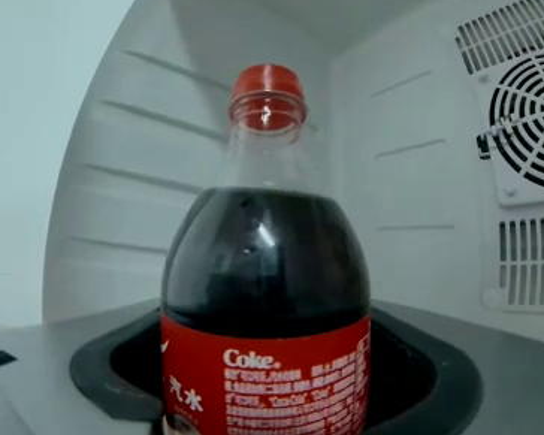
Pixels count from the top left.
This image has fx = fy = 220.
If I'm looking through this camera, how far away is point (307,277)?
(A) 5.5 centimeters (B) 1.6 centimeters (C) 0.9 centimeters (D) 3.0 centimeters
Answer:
A
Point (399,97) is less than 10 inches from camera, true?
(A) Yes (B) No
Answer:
A
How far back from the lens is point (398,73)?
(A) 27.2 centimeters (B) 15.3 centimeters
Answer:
B
